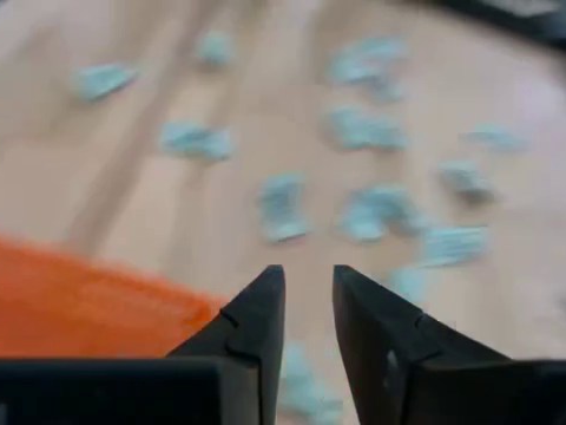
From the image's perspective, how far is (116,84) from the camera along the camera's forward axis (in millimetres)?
334

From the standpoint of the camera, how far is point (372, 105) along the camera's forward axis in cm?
42.4

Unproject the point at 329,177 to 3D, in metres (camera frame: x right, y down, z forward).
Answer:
(0.042, -0.031, 0.346)

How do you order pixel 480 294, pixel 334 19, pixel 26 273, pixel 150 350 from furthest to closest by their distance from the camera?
pixel 334 19
pixel 480 294
pixel 150 350
pixel 26 273

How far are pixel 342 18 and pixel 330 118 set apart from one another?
212mm

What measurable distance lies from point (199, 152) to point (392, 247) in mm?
179

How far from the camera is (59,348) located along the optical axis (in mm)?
203

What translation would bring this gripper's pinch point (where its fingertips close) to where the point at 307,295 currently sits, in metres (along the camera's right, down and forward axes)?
(0.010, 0.041, 0.166)

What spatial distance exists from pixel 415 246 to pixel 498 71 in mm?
383

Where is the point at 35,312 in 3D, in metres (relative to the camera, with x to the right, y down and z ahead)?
(-0.140, 0.056, 0.209)

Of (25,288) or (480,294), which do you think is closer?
(25,288)

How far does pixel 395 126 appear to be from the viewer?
0.42m

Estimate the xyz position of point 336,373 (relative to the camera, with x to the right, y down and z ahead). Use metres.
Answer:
(0.035, 0.106, 0.251)

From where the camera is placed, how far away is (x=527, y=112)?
51.9 cm

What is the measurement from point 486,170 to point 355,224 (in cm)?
19.7

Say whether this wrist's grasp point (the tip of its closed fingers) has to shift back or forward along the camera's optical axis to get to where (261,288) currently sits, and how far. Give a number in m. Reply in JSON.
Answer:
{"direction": "back", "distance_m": 0.022}

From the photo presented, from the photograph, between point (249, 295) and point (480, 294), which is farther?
point (480, 294)

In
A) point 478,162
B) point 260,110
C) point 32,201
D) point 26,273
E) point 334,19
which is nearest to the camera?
point 26,273

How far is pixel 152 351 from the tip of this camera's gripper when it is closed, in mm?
148

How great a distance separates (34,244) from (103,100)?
0.465 feet

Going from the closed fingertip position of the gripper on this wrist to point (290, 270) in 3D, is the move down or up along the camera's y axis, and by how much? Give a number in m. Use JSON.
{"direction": "down", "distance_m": 0.024}

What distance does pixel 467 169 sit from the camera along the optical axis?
41.2cm

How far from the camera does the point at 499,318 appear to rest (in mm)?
315

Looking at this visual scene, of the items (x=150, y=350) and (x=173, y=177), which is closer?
(x=150, y=350)

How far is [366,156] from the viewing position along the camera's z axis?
1.233ft

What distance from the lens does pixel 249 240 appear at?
287 millimetres

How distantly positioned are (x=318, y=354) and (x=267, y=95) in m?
0.25
